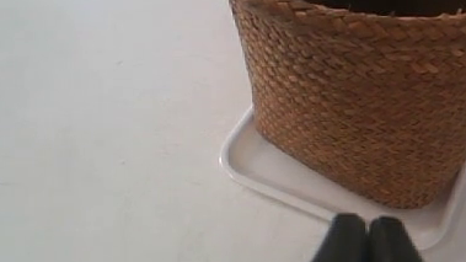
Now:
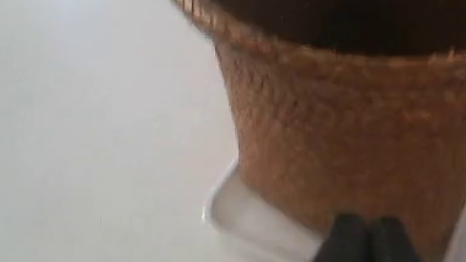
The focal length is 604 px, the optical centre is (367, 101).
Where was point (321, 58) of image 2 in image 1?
[335, 15]
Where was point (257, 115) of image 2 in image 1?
[271, 72]
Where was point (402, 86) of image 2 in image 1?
[412, 43]
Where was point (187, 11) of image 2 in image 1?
out of view
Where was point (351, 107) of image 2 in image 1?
[362, 64]
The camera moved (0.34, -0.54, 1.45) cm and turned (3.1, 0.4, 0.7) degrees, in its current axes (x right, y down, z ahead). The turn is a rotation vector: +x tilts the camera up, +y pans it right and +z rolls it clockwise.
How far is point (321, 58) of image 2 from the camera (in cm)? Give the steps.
In image 1: (335, 15)
Lens distortion: small
Corrected for the turn = (335, 15) rotated by (-3.1, -0.4, -0.7) degrees = (330, 49)
Shift in x = 330 - 321 = 9 px, too small to triangulate
Depth: about 27.2 cm
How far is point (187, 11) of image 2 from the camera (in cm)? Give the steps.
In image 1: out of view, so can't triangulate
Depth: about 29.8 cm
